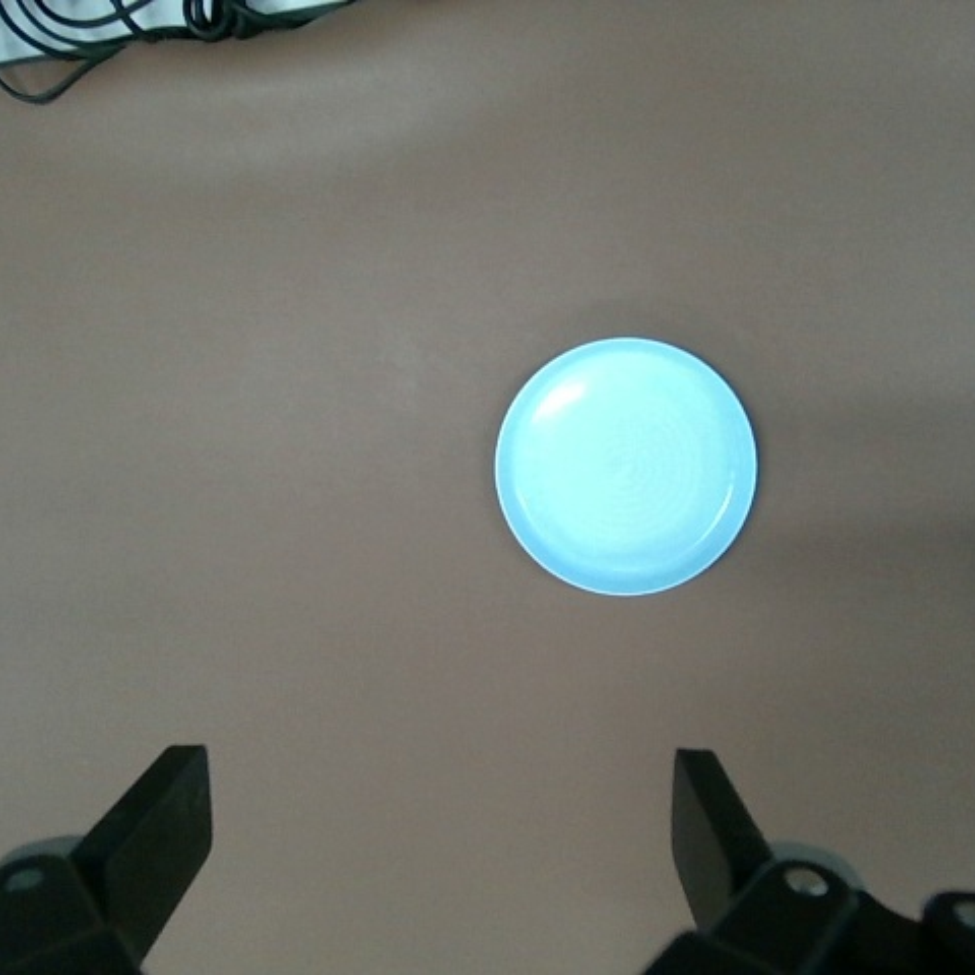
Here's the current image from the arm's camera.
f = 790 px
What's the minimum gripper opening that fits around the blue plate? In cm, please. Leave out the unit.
18.6
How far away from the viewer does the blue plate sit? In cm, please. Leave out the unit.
57.6
